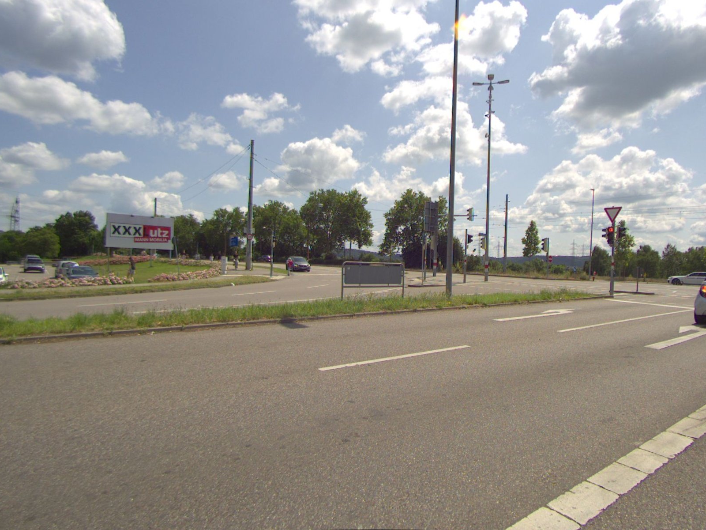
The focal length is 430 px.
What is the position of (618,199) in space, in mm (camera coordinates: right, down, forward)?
(12773, -3003, 20148)

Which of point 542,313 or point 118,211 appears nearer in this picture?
point 542,313

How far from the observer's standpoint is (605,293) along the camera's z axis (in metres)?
18.2

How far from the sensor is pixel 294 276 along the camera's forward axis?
32951mm

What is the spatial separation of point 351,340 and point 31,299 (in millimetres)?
14839

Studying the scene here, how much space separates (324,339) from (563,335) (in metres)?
4.72

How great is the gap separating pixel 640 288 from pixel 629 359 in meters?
17.8

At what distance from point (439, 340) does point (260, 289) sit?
14658mm

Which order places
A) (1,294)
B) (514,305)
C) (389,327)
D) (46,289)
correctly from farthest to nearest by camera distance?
(46,289) → (1,294) → (514,305) → (389,327)

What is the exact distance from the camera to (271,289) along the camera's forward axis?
20.8 meters

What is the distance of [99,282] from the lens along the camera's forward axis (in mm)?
20743

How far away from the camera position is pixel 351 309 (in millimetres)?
10326

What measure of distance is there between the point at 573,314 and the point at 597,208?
12.0m

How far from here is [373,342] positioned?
7.25 metres

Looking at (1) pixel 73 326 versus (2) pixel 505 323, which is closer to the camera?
(1) pixel 73 326

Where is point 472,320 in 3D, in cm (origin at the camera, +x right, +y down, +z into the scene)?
(276, 124, 987)

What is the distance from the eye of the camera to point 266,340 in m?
7.29

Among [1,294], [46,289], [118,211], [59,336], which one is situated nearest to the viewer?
[59,336]

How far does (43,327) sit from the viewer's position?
7.07m

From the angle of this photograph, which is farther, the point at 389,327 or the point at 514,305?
the point at 514,305

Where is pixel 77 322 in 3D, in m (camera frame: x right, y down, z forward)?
(-4.50, 0.91, 7.40)

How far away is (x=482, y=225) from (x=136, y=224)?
47.7 meters

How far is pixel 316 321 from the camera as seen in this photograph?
29.8 ft
